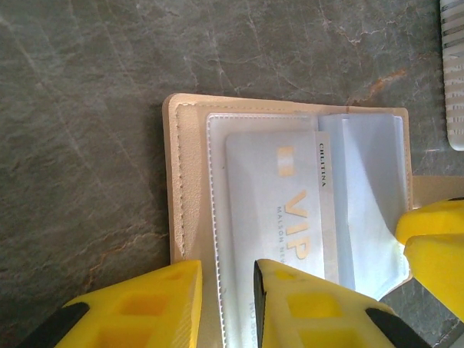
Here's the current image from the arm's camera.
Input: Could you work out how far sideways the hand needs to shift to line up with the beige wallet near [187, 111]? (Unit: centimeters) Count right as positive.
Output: -1.2
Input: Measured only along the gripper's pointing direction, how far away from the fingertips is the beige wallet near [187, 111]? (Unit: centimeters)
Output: 1.9
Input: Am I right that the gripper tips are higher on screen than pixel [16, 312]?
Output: yes
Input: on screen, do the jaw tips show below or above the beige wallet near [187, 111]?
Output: below
